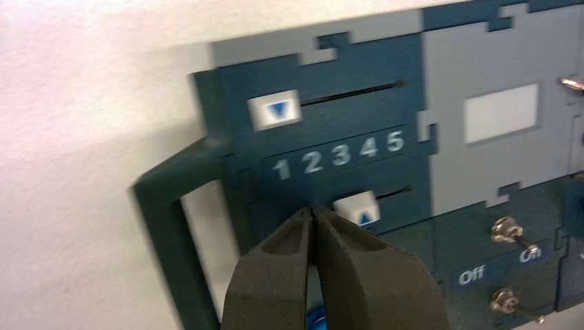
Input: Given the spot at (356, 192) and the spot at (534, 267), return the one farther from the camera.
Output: spot at (534, 267)
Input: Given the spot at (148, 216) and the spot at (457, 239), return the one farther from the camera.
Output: spot at (457, 239)
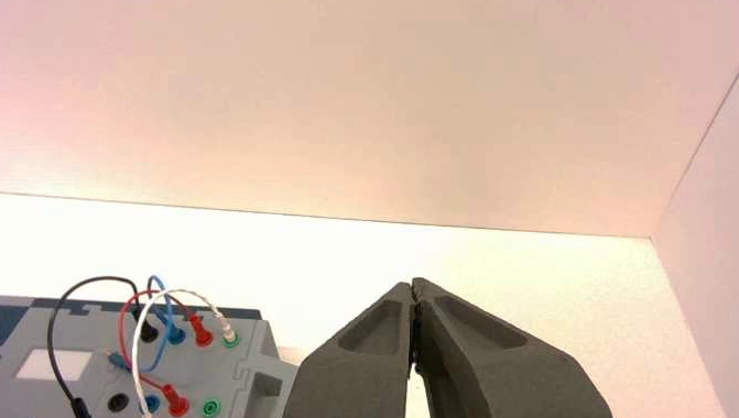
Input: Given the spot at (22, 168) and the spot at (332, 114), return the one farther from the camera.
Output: spot at (22, 168)
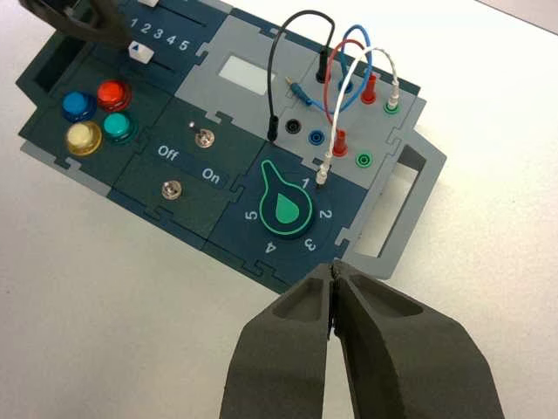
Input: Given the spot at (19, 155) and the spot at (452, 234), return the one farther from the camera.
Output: spot at (19, 155)
